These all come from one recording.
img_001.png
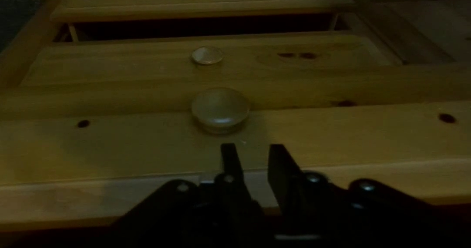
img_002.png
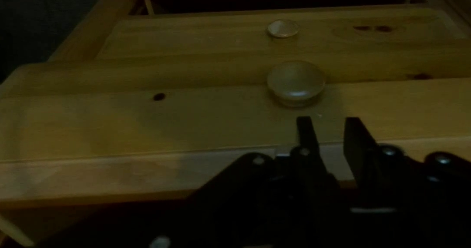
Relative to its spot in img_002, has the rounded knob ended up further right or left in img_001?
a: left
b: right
a
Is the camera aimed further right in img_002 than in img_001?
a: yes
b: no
b
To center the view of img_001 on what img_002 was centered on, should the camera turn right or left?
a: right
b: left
b
